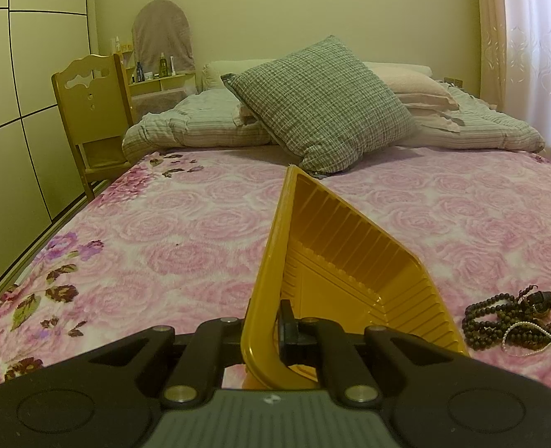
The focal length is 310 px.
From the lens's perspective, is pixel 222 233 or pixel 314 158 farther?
pixel 314 158

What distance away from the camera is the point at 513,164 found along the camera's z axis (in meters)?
0.787

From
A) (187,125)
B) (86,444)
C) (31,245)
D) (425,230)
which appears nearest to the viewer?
(86,444)

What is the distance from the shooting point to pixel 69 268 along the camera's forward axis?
417mm

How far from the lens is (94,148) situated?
1257 mm

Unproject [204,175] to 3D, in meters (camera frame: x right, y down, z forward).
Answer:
(-0.175, -0.120, 0.744)

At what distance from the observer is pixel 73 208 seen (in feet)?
5.305

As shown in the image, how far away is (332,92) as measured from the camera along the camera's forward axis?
0.726m

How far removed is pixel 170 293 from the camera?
1.210 feet

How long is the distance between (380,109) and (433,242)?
0.434 metres

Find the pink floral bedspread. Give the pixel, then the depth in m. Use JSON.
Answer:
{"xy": [180, 233], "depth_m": 0.501}

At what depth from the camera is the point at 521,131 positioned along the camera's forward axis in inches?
34.57

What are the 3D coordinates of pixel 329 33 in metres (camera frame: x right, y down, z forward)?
(0.366, -1.280, 1.763)

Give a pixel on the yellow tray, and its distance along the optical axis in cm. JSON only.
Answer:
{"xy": [346, 258], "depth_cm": 35.6}

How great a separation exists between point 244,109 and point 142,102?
112.7 centimetres

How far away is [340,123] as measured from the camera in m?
0.710

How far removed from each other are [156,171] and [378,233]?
0.650m

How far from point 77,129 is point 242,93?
2.999ft

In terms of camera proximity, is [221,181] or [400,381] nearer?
[400,381]
